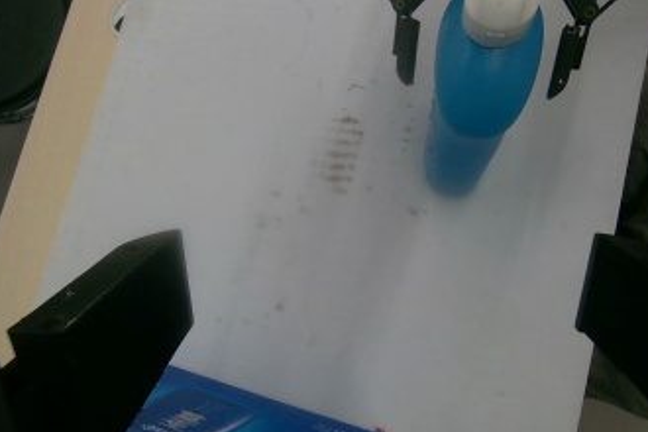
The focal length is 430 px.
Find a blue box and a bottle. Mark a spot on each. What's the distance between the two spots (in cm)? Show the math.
Blue box: pixel (209, 425), depth ≈ 27.5 cm
Bottle: pixel (491, 34), depth ≈ 19.9 cm
Offset across the image ≈ 26.8 cm
Depth offset = 27.5 - 19.9 = 7.6 cm
Distance = sqrt(offset across the image^2 + depth offset^2) = sqrt(26.8^2 + 7.6^2) = 27.9 cm
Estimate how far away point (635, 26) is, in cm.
36.5
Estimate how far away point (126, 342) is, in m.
0.074
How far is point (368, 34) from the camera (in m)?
0.402
